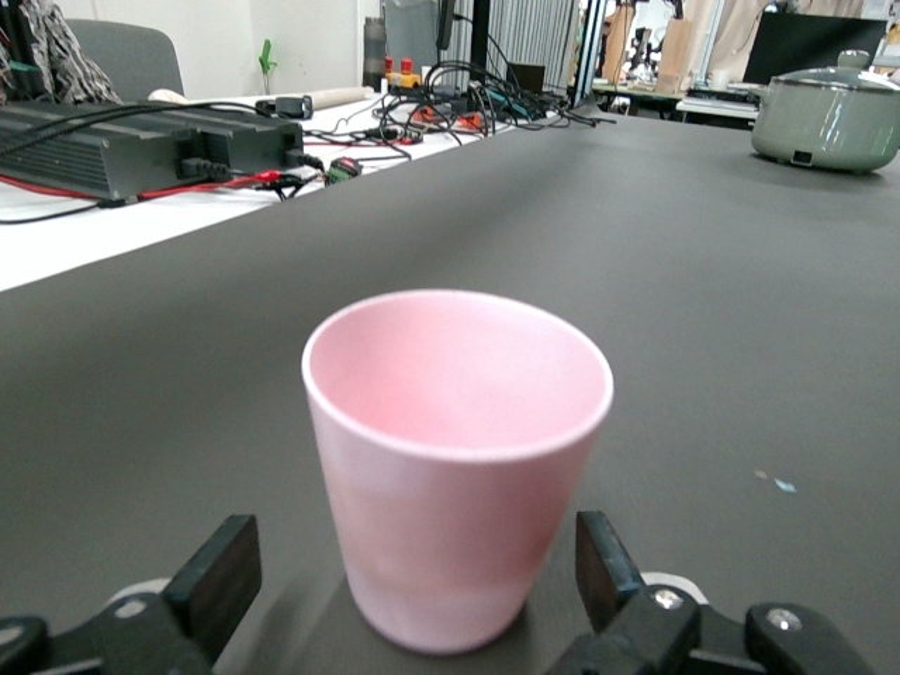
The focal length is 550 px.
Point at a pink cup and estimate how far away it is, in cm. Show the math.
Location: (460, 401)
Opposite edges: (358, 605), (493, 295)
Apparent size = sqrt((493 - 358)^2 + (605 - 295)^2) = 338 px
Physical size: about 9.7 cm
Distance from the camera = focal length * physical size / apparent size = 550 * 9.7 / 338 = 15.8 cm
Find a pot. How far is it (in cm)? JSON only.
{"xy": [830, 118], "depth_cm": 92.8}
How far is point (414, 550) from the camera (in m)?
0.119
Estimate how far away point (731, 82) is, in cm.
281.1
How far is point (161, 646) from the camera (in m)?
0.089
